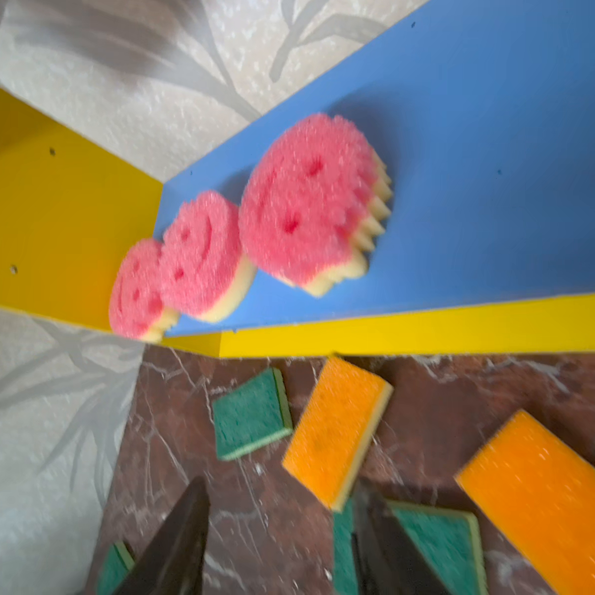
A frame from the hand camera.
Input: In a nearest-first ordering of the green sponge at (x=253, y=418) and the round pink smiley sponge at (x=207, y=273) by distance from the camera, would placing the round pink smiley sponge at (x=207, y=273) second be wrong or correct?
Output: wrong
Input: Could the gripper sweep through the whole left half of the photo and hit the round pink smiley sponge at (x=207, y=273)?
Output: yes
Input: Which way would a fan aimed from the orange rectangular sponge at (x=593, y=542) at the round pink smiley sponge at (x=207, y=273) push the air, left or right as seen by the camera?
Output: left
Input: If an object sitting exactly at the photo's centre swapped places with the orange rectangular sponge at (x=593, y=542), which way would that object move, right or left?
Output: right
